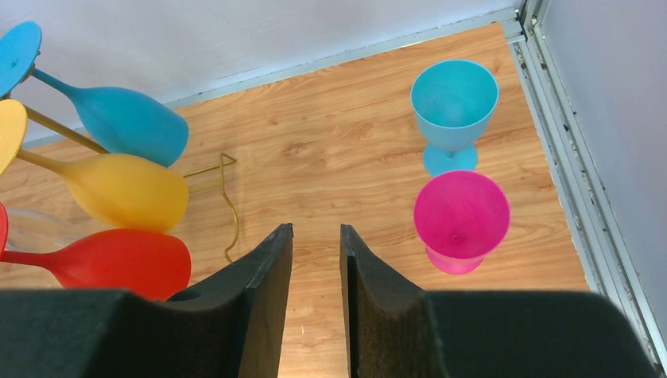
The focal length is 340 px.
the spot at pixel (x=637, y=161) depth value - 15.4 in
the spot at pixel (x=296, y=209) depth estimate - 21.1 in
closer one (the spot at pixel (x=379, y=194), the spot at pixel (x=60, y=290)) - the spot at pixel (x=60, y=290)
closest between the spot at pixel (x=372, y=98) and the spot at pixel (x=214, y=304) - the spot at pixel (x=214, y=304)
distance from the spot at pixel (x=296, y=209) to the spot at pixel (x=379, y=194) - 5.2 in
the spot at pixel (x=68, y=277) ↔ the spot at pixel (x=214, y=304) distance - 11.3 in
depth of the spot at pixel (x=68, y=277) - 10.6 in
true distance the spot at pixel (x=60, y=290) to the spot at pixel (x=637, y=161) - 20.4 in
